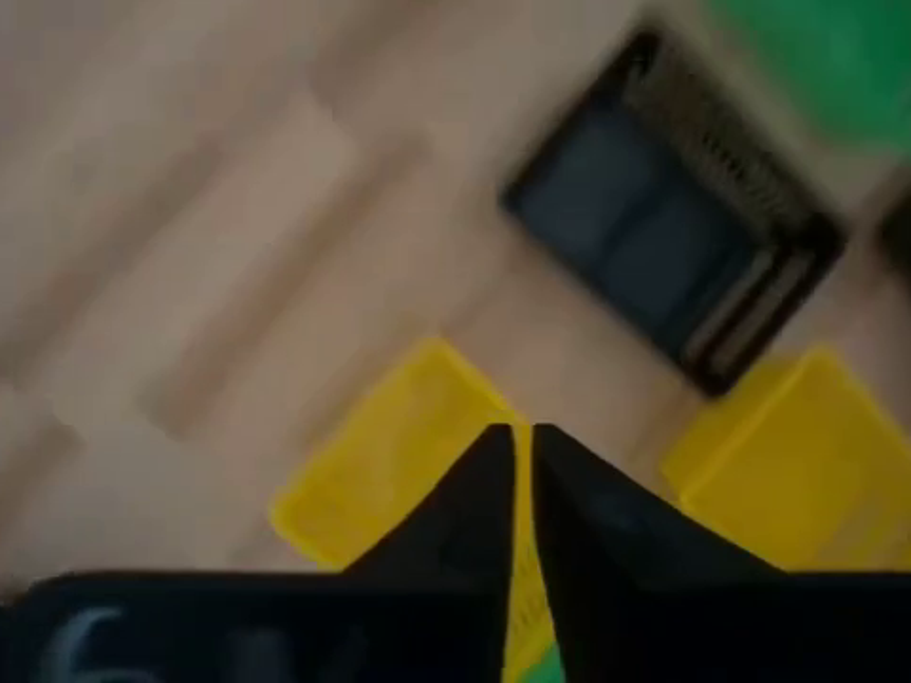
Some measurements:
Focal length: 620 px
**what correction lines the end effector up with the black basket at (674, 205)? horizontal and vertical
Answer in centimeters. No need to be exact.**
10 cm to the right and 1 cm up.

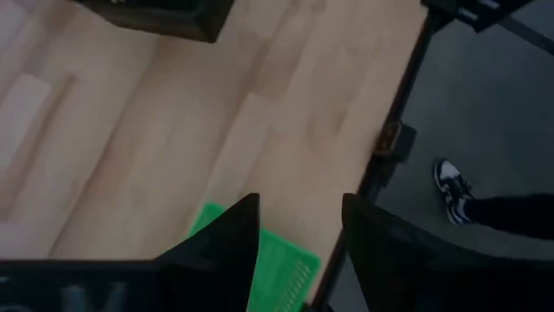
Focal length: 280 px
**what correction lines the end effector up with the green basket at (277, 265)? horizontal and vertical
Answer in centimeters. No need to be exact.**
1 cm to the left and 21 cm down.

